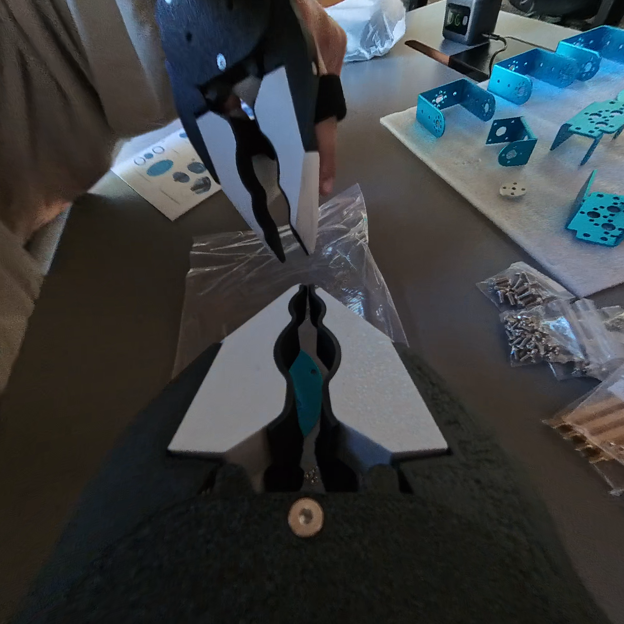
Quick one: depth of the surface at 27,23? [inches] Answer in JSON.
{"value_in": 9.5}
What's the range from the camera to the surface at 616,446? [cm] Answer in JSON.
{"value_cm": 14.0}
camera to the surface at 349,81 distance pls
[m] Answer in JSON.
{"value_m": 0.469}
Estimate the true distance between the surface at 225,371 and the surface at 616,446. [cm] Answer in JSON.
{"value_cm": 18.8}
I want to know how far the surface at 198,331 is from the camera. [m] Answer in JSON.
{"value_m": 0.239}
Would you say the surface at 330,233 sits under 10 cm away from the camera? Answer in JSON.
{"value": false}
